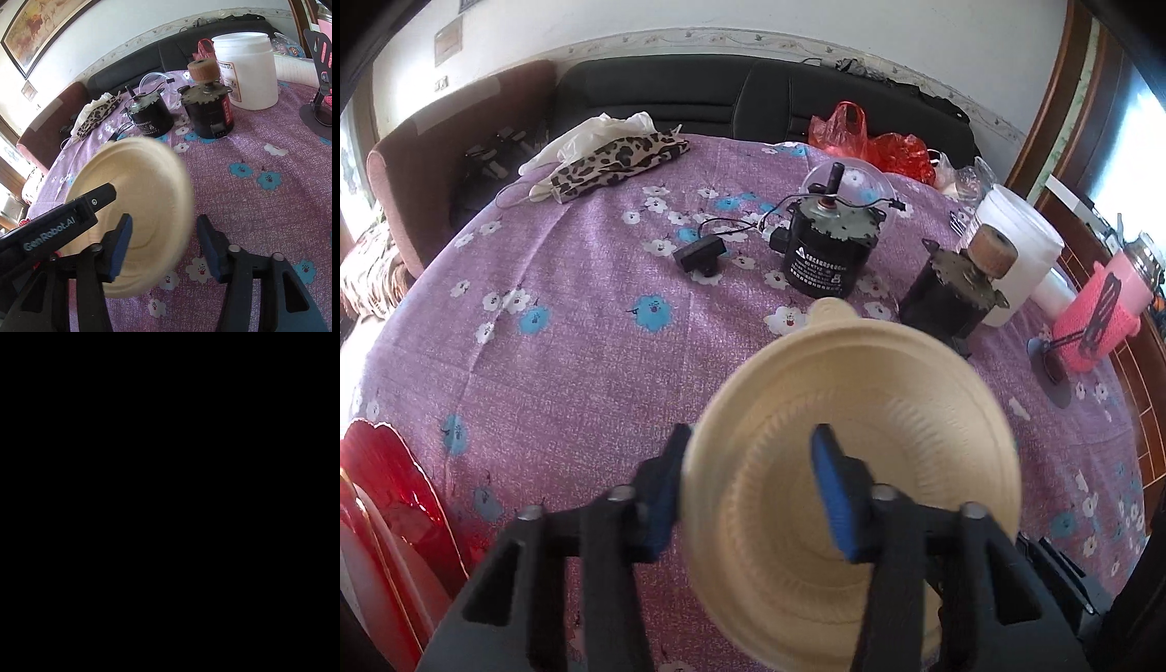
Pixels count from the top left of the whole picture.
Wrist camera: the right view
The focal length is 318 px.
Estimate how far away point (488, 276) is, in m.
0.19
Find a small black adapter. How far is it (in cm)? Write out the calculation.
Location: (701, 256)
Edges: (694, 241), (712, 276)
Size in pixels = √((712 − 694)² + (276 − 241)²) = 39 px
True size ≈ 2.8 cm
Distance = focal length × true size / size in pixels = 318 × 2.8 / 39 = 22.8 cm
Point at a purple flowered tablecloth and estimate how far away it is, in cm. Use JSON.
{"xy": [572, 337], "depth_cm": 17.4}
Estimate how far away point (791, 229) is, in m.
0.20
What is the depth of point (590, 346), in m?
0.17
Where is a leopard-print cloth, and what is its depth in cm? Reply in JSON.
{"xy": [615, 160], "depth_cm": 27.8}
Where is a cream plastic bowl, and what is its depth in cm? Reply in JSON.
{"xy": [883, 439], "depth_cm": 13.1}
